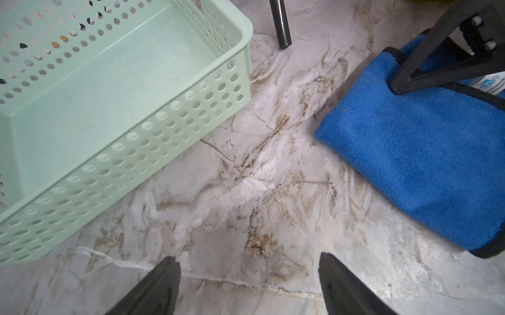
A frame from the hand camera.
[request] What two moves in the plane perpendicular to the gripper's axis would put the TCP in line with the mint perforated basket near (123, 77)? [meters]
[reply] left 0.185 m; up 0.075 m
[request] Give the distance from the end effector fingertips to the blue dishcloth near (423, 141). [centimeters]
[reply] 19.2 cm
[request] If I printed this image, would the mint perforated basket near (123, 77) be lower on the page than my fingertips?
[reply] no
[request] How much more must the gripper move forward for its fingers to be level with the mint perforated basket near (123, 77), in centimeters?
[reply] 22.1 cm
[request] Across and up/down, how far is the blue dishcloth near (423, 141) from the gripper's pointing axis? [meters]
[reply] right 0.164 m; up 0.029 m
